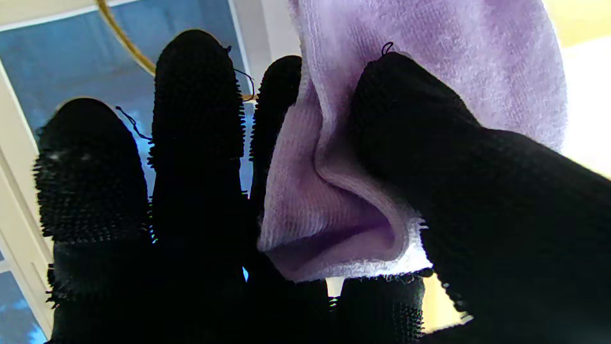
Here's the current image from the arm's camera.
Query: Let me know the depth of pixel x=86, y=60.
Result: 30.1 centimeters
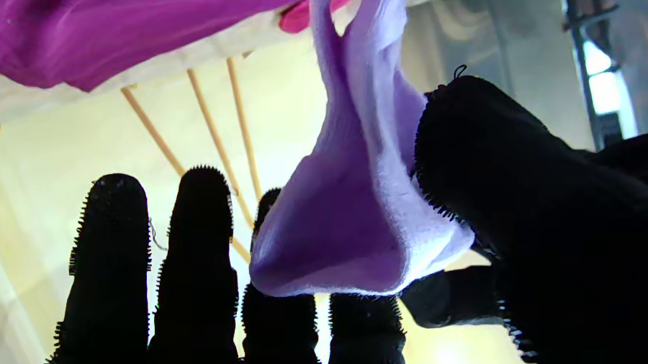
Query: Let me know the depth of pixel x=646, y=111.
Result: 140.3 centimeters
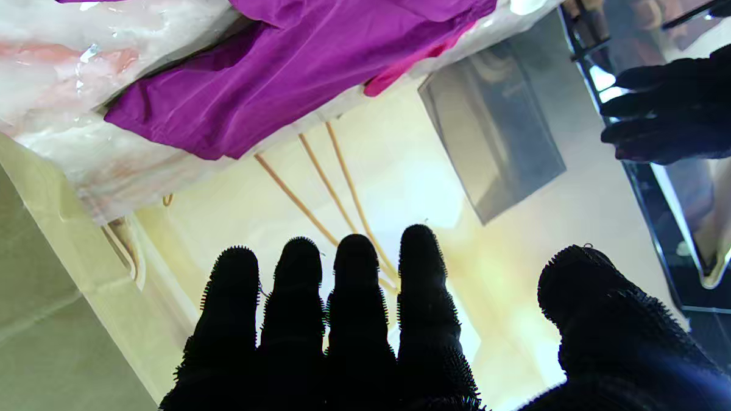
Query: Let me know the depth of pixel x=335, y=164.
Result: 69.7 centimeters
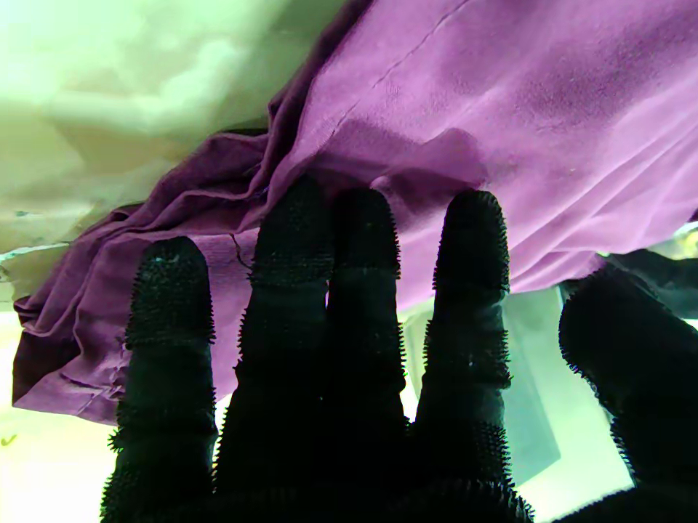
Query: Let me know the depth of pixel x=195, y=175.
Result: 8.1 centimeters
